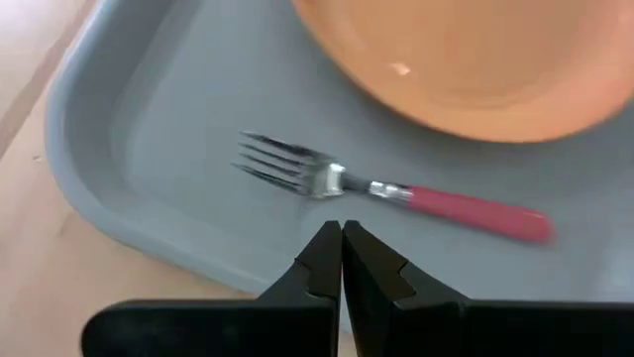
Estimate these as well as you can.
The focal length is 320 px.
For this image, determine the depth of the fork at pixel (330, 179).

~0.192 m

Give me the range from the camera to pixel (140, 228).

~0.176 m

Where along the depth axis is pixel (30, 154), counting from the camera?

~0.175 m

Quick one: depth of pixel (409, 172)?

~0.200 m

